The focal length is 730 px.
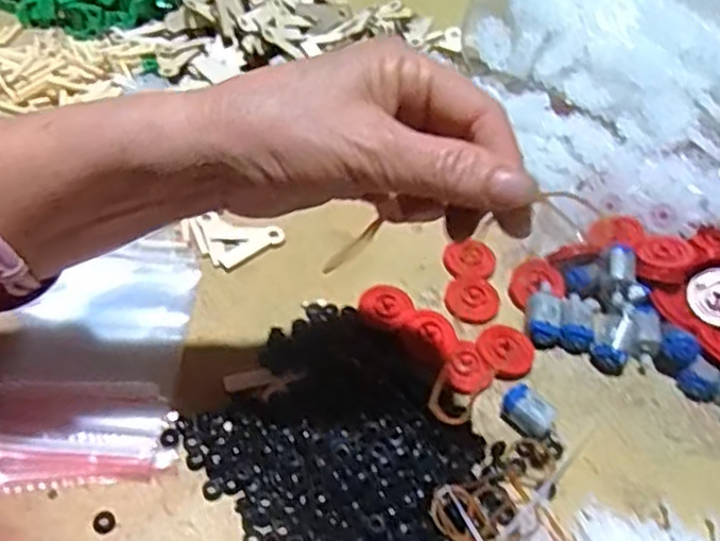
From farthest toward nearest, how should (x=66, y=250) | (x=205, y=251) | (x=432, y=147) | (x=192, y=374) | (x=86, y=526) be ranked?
(x=205, y=251) → (x=192, y=374) → (x=86, y=526) → (x=66, y=250) → (x=432, y=147)

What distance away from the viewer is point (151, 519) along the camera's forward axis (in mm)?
341

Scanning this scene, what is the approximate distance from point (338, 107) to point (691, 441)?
0.28 metres

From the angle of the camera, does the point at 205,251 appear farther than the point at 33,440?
Yes

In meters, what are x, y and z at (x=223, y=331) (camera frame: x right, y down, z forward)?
(-0.077, 0.034, 0.409)

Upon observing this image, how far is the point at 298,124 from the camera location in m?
0.25

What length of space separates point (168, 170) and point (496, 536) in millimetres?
221

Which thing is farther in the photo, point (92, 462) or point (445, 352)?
point (445, 352)

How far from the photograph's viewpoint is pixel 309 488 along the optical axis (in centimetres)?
34.8

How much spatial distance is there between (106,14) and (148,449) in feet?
1.18

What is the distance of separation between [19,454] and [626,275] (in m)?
0.34

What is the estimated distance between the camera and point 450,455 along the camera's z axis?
36.4 centimetres

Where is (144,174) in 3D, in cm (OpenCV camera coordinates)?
(-7.8, -3.5, 25.8)

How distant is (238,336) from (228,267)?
50 mm

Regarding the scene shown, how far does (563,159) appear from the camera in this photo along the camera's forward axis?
1.644 feet

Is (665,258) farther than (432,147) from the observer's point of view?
Yes

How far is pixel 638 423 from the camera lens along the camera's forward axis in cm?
40.9

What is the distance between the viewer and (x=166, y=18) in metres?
0.56

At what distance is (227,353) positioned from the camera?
40.2 cm

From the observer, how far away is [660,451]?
1.310ft

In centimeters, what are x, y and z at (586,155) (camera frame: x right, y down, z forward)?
(15.3, -7.8, 49.9)

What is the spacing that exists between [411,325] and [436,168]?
17.5cm

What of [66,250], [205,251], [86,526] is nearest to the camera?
[66,250]
